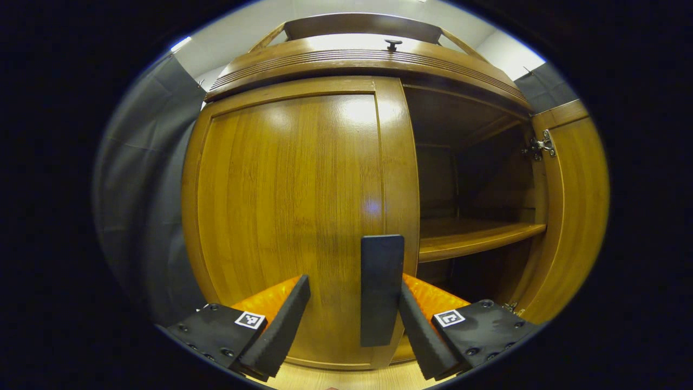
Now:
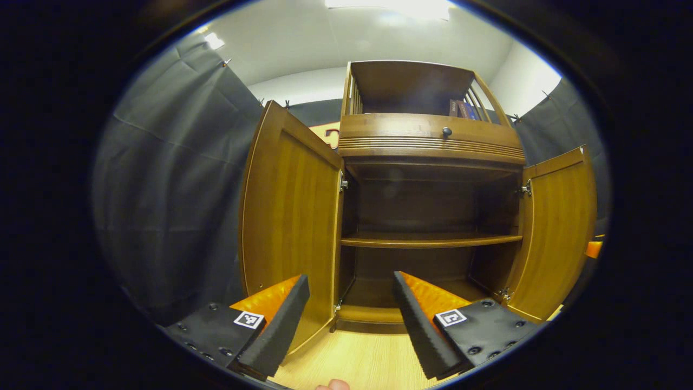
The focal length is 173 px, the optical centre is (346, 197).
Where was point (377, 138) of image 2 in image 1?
[265, 61]
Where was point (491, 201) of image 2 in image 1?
[479, 170]
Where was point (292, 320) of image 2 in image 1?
on the gripper
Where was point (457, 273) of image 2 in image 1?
[435, 274]
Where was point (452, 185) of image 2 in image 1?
[417, 151]
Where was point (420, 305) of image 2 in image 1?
on the gripper
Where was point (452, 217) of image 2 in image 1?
[421, 196]
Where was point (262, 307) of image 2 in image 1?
on the gripper
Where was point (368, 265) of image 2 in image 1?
hidden
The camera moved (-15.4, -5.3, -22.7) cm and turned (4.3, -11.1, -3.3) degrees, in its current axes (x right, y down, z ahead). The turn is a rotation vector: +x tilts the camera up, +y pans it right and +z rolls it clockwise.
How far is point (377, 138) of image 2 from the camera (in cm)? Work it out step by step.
In image 1: (265, 61)
Lens distortion: too large to triangulate
Depth by eye ≈ 42.3 cm
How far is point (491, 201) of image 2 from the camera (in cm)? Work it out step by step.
In image 1: (479, 170)
Lens distortion: too large to triangulate
Depth by eye ≈ 52.3 cm
